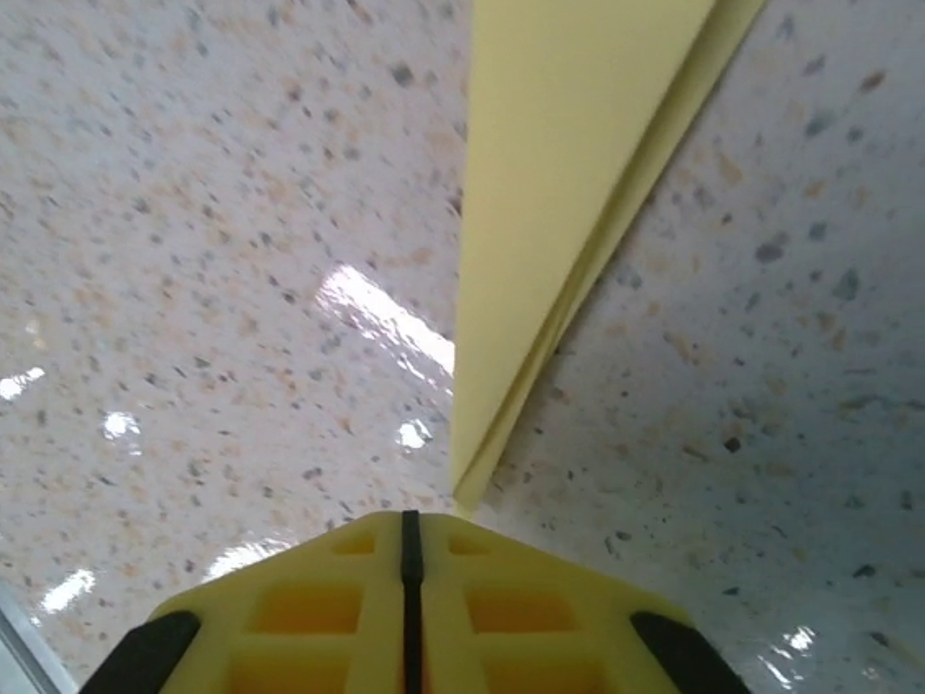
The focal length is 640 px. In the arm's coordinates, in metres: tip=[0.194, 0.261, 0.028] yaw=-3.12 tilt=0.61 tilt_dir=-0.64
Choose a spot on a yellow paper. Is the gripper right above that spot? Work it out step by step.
Yellow paper: at (587, 22)
Spot straight below the gripper: (468, 496)
Gap right in the image ~ 0.021 m
Gap up in the image ~ 0.074 m
Image right, in the arm's axes = (cos(yaw), sin(yaw)) = (cos(-3.12), sin(-3.12)) = (-1.000, -0.022)
Image up, in the arm's axes = (-sin(yaw), cos(yaw)) = (0.022, -1.000)
Move = gap right * image right + gap up * image up = 0.021 * (-1.000, -0.022) + 0.074 * (0.022, -1.000) = (-0.019, -0.074) m
Target = tip + move = (0.194, 0.261) + (-0.019, -0.074) = (0.175, 0.187) m
Distance to move = sqrt((-0.019)**2 + (-0.074)**2) = 0.076 m
Lined up (within 0.02 m)? 0.076 >= 0.02, so no
